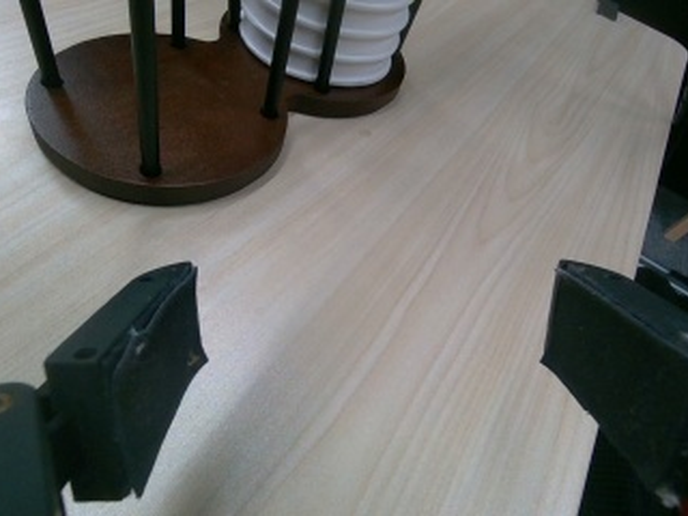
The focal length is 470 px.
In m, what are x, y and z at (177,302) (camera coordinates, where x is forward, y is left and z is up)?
(0.087, 0.032, -0.008)

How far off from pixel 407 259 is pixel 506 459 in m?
0.084

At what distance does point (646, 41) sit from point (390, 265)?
1.369 feet

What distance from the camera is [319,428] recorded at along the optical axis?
0.148m

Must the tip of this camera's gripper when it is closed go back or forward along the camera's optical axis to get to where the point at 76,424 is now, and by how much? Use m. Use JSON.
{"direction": "back", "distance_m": 0.050}

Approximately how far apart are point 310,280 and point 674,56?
1.502 feet

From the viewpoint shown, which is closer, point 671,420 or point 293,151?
point 671,420

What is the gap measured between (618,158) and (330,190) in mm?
205

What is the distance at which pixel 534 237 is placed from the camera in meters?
0.232

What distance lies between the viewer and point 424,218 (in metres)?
0.218

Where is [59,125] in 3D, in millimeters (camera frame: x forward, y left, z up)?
(177, 111, 51)

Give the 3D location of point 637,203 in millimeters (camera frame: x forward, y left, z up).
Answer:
(277, -172, 32)

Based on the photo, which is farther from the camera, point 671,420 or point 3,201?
point 3,201

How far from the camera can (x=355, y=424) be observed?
0.152m

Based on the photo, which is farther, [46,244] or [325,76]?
[325,76]

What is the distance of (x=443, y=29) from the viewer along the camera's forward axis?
1.133 ft

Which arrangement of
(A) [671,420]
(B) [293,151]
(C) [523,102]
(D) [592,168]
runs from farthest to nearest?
(C) [523,102] > (D) [592,168] > (B) [293,151] > (A) [671,420]

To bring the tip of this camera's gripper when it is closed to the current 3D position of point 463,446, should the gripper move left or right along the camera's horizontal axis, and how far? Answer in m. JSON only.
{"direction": "right", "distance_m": 0.034}

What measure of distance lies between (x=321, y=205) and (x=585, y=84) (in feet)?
0.863

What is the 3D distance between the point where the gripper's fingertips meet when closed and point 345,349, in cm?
5.9

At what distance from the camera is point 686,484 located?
65mm

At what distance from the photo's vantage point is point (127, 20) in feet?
0.821

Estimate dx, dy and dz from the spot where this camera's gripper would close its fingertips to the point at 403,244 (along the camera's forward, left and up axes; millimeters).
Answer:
(91, -20, 14)

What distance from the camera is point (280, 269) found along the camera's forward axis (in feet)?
0.589

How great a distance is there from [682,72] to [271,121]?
1.353 feet

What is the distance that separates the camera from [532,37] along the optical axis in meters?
0.379

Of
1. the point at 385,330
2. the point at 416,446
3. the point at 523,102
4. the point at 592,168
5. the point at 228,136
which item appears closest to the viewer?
the point at 416,446
